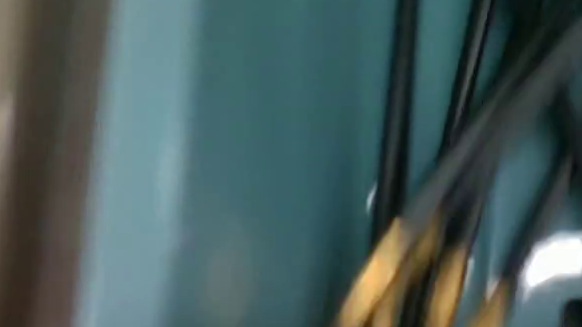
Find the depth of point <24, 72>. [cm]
16.6cm.

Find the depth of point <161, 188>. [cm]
15.4cm.

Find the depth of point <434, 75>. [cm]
21.9cm.

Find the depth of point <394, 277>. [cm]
20.3cm.

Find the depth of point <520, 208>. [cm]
21.1cm.

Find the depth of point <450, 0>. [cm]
22.0cm.

